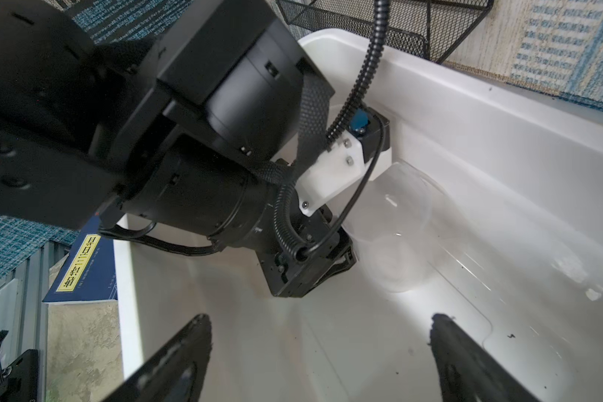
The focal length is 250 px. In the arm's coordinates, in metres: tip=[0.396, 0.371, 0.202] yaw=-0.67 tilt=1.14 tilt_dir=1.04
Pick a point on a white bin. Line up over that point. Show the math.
White bin: pixel (556, 267)
Spot straight below the gripper: (376, 367)
Offset right in the picture ≈ 0.140 m
Offset up in the picture ≈ 0.046 m
Picture right, in the arm's axes = (cos(yaw), sin(yaw)) = (cos(-0.67), sin(-0.67)) = (0.784, -0.621)
Picture up, in the arm's axes = (-sin(yaw), cos(yaw)) = (0.621, 0.784)
Move = offset right × picture right + offset up × picture up = 0.140 × (0.784, -0.621) + 0.046 × (0.621, 0.784) = (0.138, -0.051) m
Target = tip + move = (0.396, 0.371) + (0.138, -0.051) = (0.534, 0.320) m
Length of the move = √(0.138² + (-0.051)²) = 0.147 m
Lined up before the move (within 0.02 m)? 0.147 ≥ 0.02, so no
